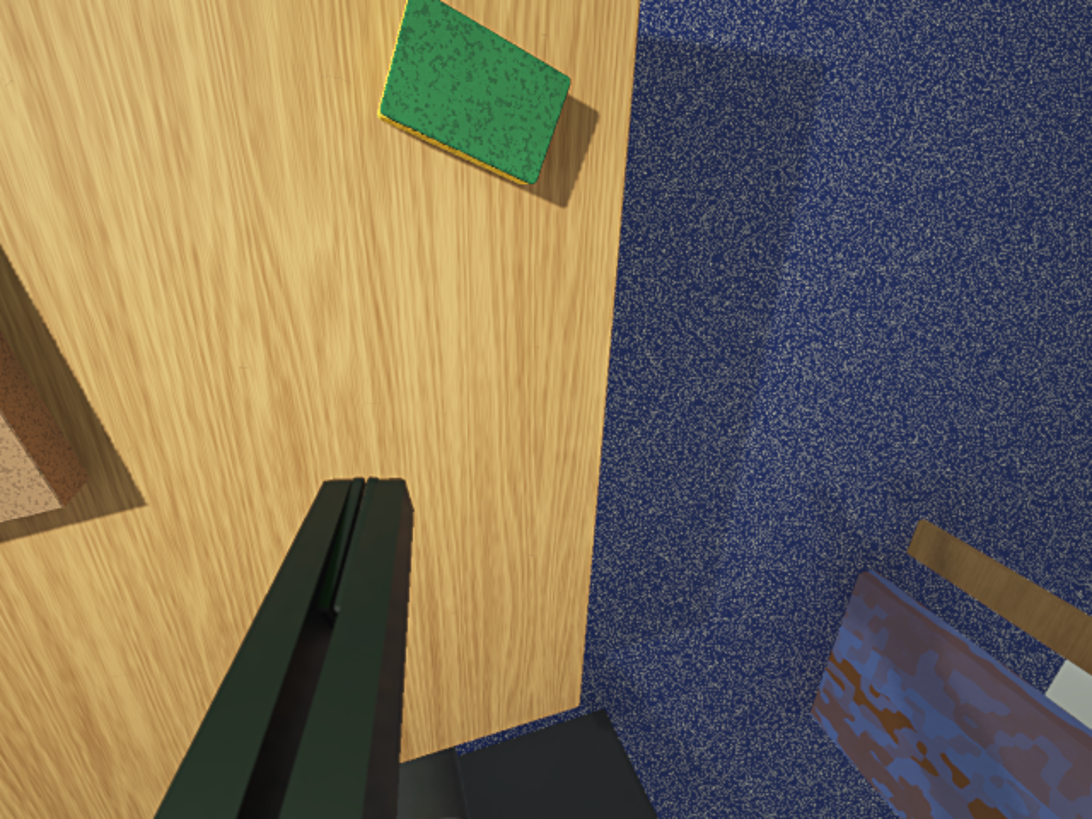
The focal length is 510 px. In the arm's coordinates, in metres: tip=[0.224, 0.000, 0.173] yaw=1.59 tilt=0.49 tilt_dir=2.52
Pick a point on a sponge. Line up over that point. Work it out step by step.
Sponge: pixel (471, 91)
Going straight down, the gripper lands at: (353, 279)
Offset right in the picture ≈ 0.073 m
Offset up in the picture ≈ 0.099 m
Picture right, in the arm's axes = (cos(yaw), sin(yaw)) = (cos(1.59), sin(1.59)) = (-0.019, 1.000)
Picture up, in the arm's axes = (-sin(yaw), cos(yaw)) = (-1.000, -0.019)
Move = offset right * picture right + offset up * picture up = 0.073 * (-0.019, 1.000) + 0.099 * (-1.000, -0.019) = (-0.100, 0.071) m
Target = tip + move = (0.224, 0.000) + (-0.100, 0.071) = (0.124, 0.071) m
Length of the move = sqrt((-0.100)^2 + 0.071^2) = 0.123 m
Lined up before moving (within 0.02 m)? 0.123 >= 0.02, so no
